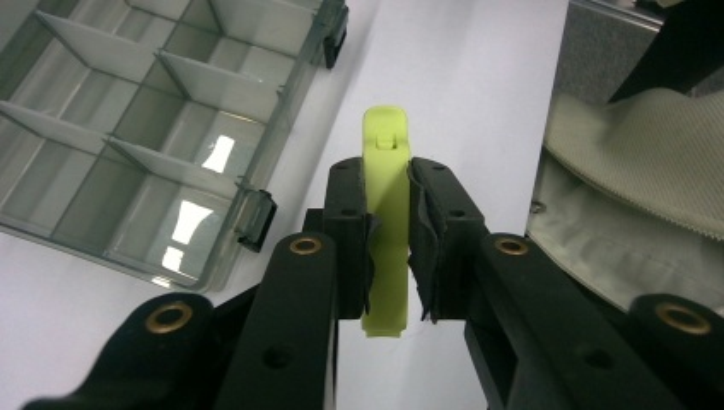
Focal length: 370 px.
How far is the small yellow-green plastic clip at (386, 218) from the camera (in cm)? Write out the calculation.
True size ≈ 6.1 cm
Endpoints: (386, 106), (386, 335)
Size in pixels = 335 - 106 = 229 px
Depth = focal length * true size / size in pixels = 370 * 6.1 / 229 = 9.9 cm
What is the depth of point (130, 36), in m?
0.228
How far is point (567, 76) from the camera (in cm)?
99.1
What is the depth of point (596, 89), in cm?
98.2
